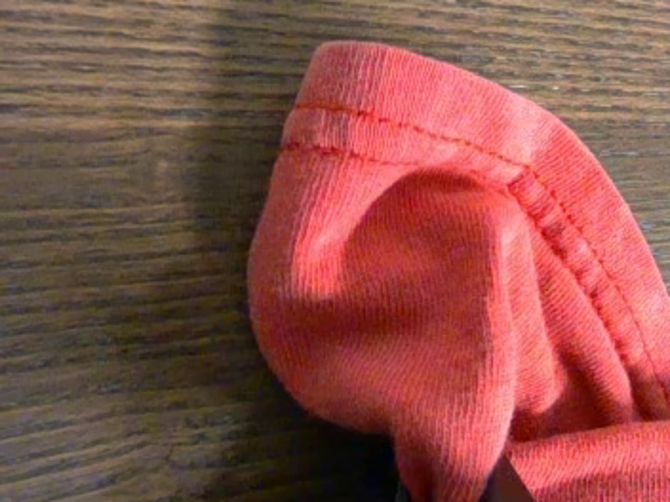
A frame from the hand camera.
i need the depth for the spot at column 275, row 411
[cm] 9.9cm
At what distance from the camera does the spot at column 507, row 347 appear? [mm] 85mm
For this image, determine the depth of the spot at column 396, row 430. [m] 0.082m
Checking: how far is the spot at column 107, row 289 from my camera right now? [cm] 9.4cm
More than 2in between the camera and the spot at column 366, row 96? Yep
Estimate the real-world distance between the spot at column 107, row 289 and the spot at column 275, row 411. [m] 0.030m
